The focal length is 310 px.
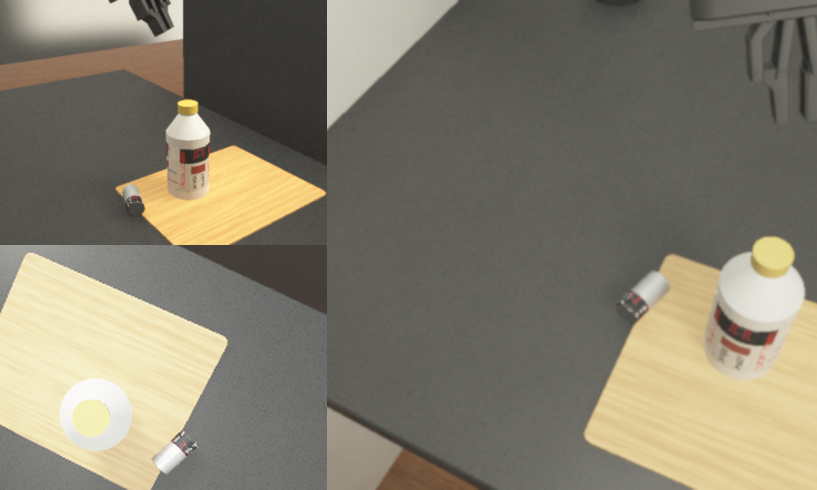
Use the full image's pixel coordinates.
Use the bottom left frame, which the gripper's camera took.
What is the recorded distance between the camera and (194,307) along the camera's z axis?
41.4 centimetres

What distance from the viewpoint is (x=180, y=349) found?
15.90 inches

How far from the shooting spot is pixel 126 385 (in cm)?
39.1

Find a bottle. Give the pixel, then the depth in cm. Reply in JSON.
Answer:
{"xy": [95, 414], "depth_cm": 23.8}

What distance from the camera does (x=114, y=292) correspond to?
400 millimetres

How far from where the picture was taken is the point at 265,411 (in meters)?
0.413

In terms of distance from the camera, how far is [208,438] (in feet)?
1.316

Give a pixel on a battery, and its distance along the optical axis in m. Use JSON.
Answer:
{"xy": [174, 452], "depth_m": 0.366}
